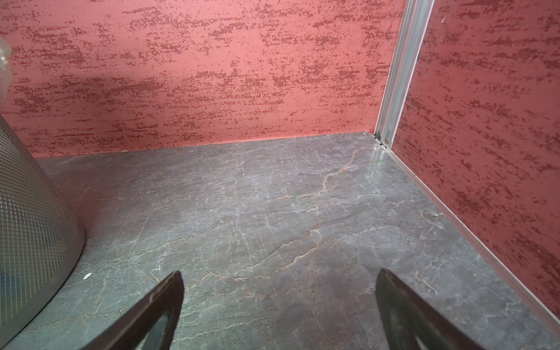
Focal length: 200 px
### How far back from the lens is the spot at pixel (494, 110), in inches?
About 10.0 inches from the camera.

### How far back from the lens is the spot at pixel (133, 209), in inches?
About 12.1 inches from the camera.

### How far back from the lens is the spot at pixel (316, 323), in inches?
About 7.1 inches from the camera.

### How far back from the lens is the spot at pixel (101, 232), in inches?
About 10.8 inches from the camera.

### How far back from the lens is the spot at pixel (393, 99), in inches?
About 16.7 inches from the camera.

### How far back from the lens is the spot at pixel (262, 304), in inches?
About 7.6 inches from the camera.

